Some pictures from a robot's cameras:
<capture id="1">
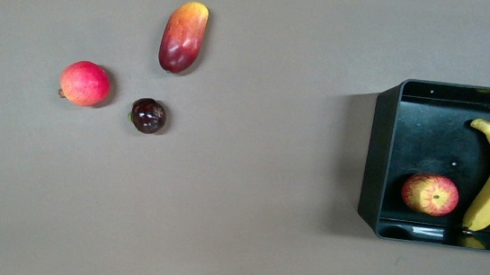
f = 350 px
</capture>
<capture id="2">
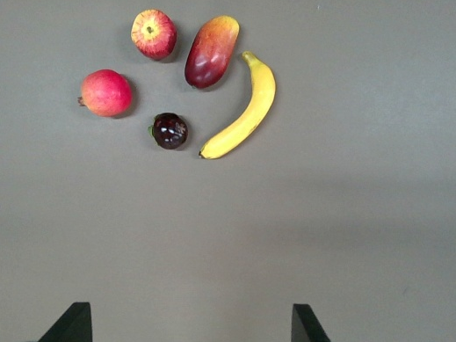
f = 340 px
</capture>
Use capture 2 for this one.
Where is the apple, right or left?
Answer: Left
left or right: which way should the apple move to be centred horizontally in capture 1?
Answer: Left
